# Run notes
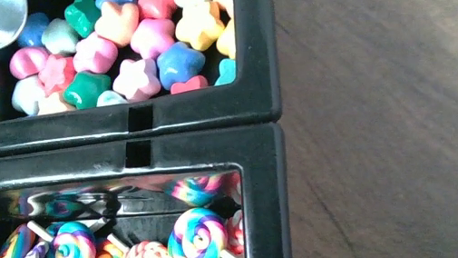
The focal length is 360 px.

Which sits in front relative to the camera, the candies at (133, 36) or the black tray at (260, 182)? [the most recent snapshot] The black tray
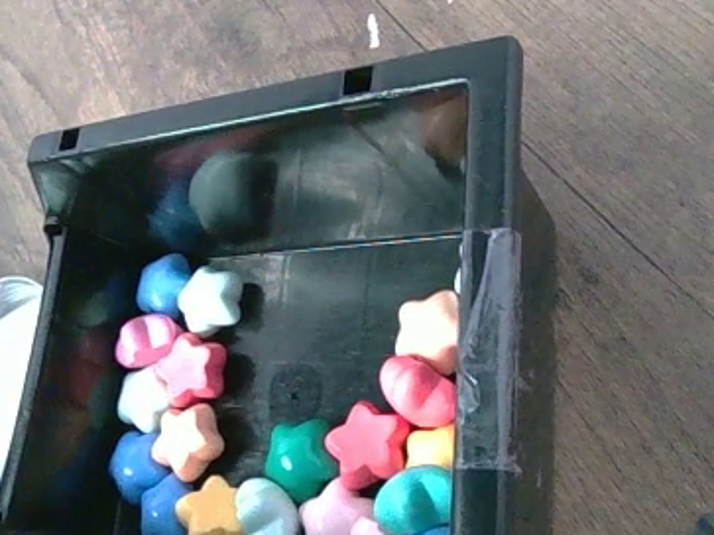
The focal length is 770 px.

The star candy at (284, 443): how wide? 2.1 centimetres
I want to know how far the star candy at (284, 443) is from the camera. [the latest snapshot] 22.2 centimetres
